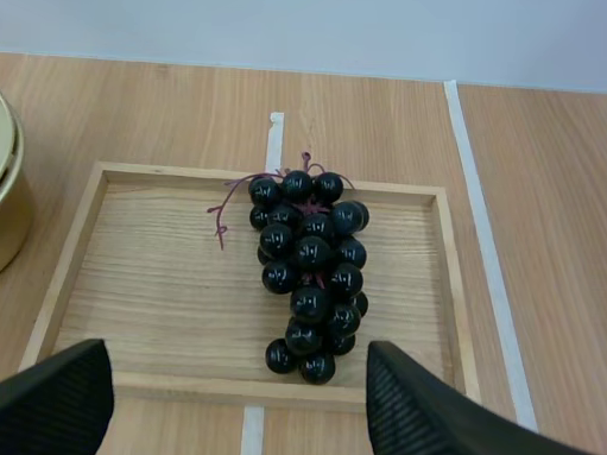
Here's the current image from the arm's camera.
How far into the scene is the wooden tray at column 145, row 292, counting from the camera, in cm? 29.8
Am I right that the grapes at column 308, row 266 is closer to the camera than the spot at column 127, row 261, or not? (yes/no) Yes.
Kindly provide the distance between the wooden tray at column 145, row 292 and the spot at column 543, row 378. Measure in cm. 26.1
Please compute the straight-line distance between the grapes at column 308, row 266 and the spot at column 324, row 109. Measure in cm. 20.5
In this photo, does the spot at column 582, row 269 lie less than 20 cm from the point the shot was taken from? (yes/no) No.
